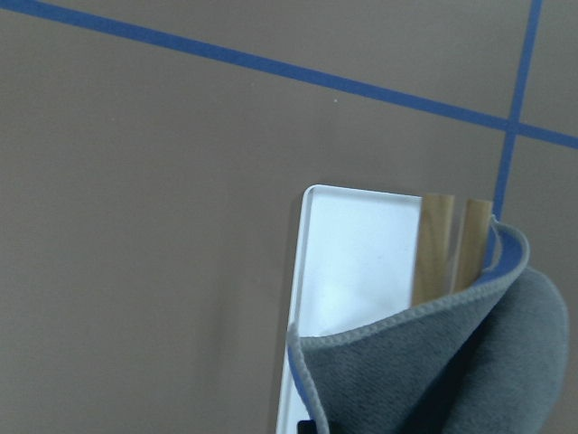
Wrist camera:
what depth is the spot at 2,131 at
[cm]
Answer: 27.4
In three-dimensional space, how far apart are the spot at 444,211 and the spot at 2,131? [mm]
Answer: 278
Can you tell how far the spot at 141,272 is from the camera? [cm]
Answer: 30.1
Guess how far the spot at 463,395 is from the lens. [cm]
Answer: 17.5
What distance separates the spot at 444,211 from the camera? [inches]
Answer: 8.0
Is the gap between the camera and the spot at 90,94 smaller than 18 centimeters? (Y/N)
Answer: N
